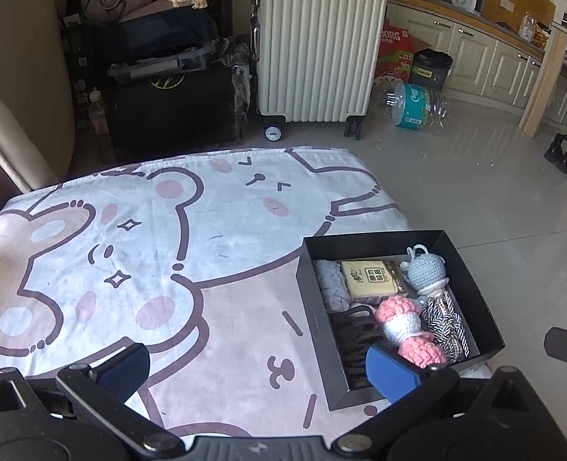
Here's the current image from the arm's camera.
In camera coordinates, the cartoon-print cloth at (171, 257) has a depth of 413 millimeters.
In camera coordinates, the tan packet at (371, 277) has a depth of 380 millimeters.
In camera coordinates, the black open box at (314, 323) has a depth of 335 millimeters.
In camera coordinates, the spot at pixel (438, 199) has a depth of 862 millimeters.
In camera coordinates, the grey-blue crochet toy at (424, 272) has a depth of 377 millimeters.
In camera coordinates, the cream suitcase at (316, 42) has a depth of 795 millimeters.
